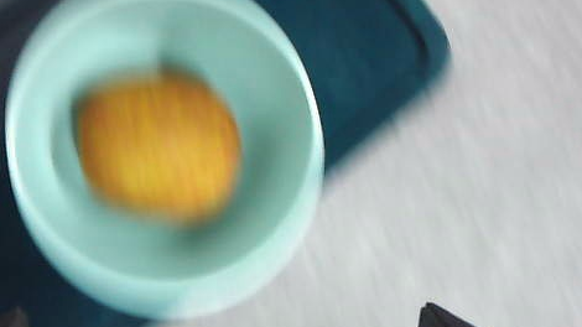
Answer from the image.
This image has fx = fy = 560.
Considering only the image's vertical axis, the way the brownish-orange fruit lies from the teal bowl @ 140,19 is down.
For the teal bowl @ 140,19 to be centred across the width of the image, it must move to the right.
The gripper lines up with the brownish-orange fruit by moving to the left.
